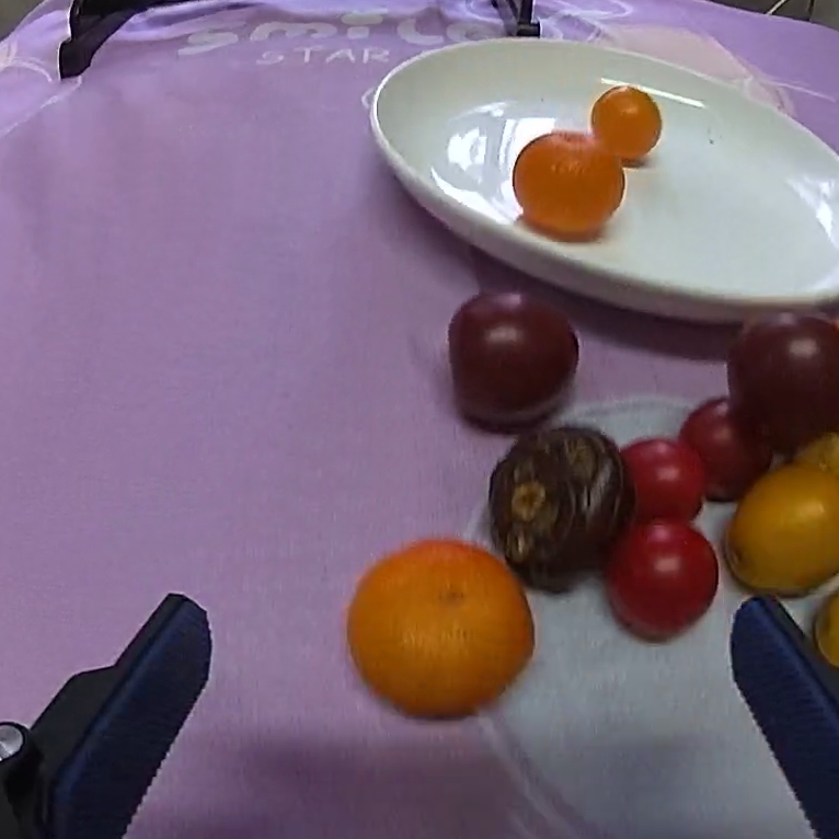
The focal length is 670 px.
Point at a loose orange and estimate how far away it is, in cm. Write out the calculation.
Location: (439, 625)
Edges: (361, 677), (518, 580)
Apparent size = √((518 − 361)² + (677 − 580)²) = 185 px
Real size ≈ 4.2 cm
Depth = focal length × real size ÷ apparent size = 670 × 4.2 ÷ 185 = 15.2 cm
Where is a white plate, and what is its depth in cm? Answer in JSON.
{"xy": [806, 269], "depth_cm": 27.9}
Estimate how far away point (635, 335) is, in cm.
24.7
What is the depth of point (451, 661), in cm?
13.8
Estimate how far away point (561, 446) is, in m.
0.17
